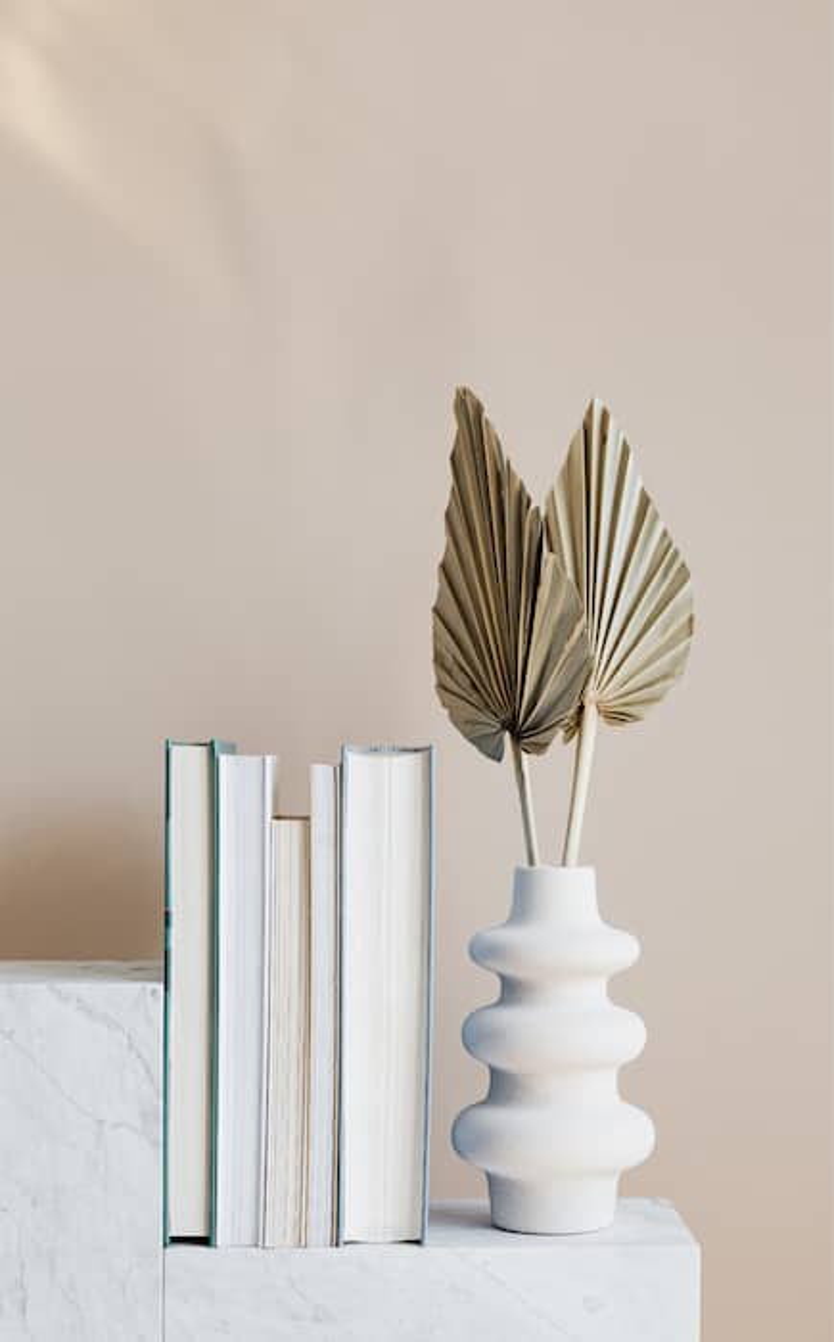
Input: Guess how far the white book at pixel x=386, y=992 is from the lens. Use cm.
Output: Approximately 120 centimeters.
Input: Can you tell how far the white ceramic vase at pixel x=553, y=1059 is from the camera, in cm?
Output: About 120 centimeters from the camera.
Input: What's the camera's distance to the spot at pixel x=81, y=1026, in cm?
Output: Around 117 centimeters.
